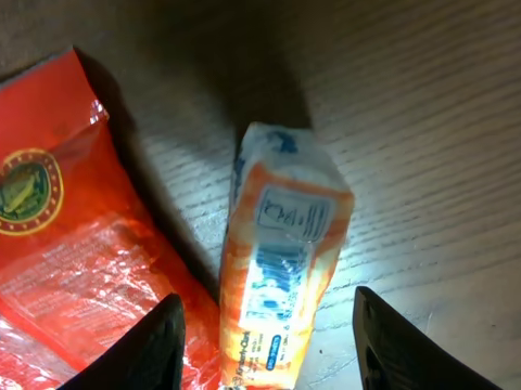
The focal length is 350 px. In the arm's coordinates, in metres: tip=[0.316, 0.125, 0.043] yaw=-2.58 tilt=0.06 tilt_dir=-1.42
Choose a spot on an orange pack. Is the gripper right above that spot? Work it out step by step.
Orange pack: at (280, 249)
Going straight down, the gripper lands at: (259, 315)
Offset right in the image ≈ 0.005 m
Offset up in the image ≈ 0.021 m
Image right, in the arm's axes = (cos(yaw), sin(yaw)) = (cos(-2.58), sin(-2.58)) = (-0.846, -0.533)
Image up, in the arm's axes = (-sin(yaw), cos(yaw)) = (0.533, -0.846)
Move = offset right × image right + offset up × image up = 0.005 × (-0.846, -0.533) + 0.021 × (0.533, -0.846) = (0.007, -0.020) m
Target = tip + move = (0.316, 0.125) + (0.007, -0.020) = (0.323, 0.105) m
Distance to move = √(0.007² + (-0.020)²) = 0.021 m
Lined up (within 0.02 m)? 0.021 ≥ 0.02, so no
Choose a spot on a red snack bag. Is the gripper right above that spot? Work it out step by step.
Red snack bag: at (25, 238)
Going straight down, the gripper lands at: (259, 315)
Offset right in the image ≈ -0.075 m
Offset up in the image ≈ 0.012 m
Image right, in the arm's axes = (cos(yaw), sin(yaw)) = (cos(-2.58), sin(-2.58)) = (-0.846, -0.533)
Image up, in the arm's axes = (-sin(yaw), cos(yaw)) = (0.533, -0.846)
Move = offset right × image right + offset up × image up = -0.075 × (-0.846, -0.533) + 0.012 × (0.533, -0.846) = (0.070, 0.030) m
Target = tip + move = (0.316, 0.125) + (0.070, 0.030) = (0.386, 0.155) m
Distance to move = √(0.070² + 0.030²) = 0.076 m
Lined up (within 0.02 m)? 0.076 ≥ 0.02, so no
